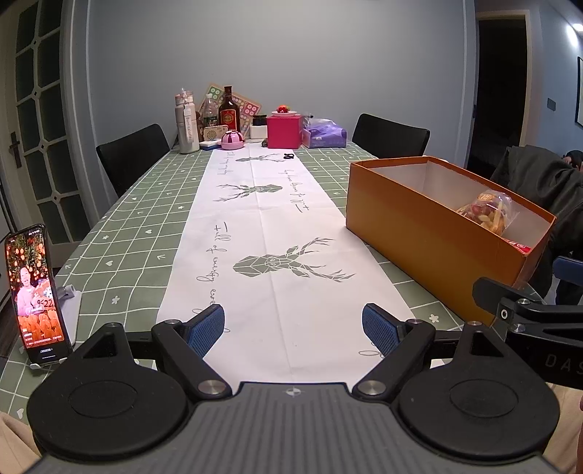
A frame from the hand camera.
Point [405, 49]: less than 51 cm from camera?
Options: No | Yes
No

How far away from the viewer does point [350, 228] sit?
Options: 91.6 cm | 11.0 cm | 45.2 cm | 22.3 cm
45.2 cm

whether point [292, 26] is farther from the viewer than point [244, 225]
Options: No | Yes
Yes

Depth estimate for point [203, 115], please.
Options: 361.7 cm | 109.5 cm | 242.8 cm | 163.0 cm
109.5 cm

